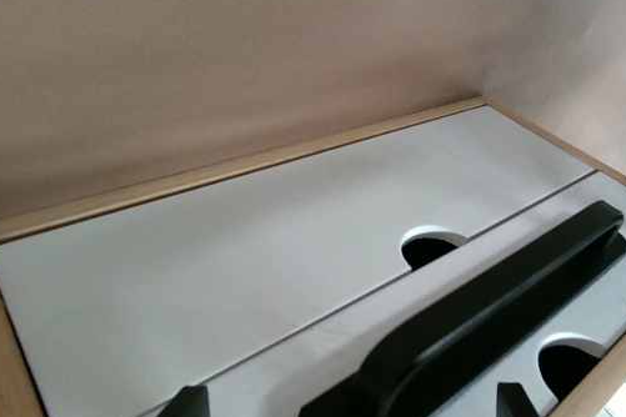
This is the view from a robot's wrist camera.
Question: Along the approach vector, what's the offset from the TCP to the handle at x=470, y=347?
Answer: 0.030 m

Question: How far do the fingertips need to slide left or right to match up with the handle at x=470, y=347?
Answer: Right by 0.044 m

